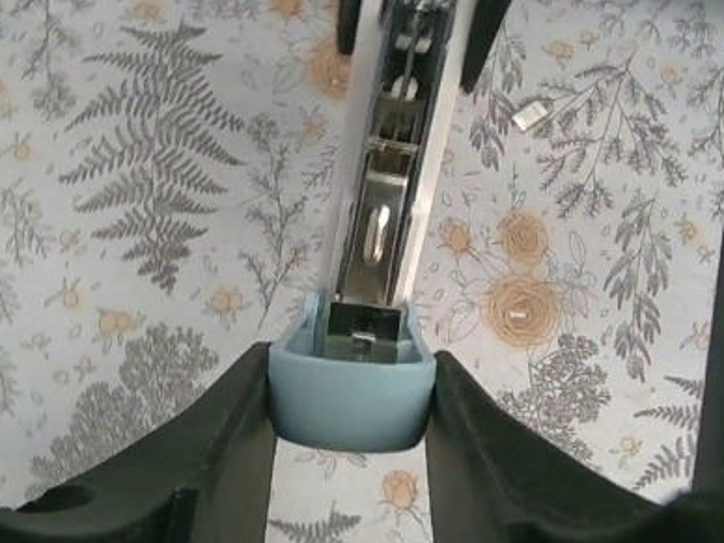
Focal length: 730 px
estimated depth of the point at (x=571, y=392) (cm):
39.5
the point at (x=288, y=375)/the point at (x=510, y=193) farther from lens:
point at (x=510, y=193)
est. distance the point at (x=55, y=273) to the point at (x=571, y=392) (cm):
28.7
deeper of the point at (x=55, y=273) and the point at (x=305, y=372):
point at (x=55, y=273)
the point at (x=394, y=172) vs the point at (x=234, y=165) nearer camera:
point at (x=394, y=172)
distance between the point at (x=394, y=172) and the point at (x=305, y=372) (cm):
7.5
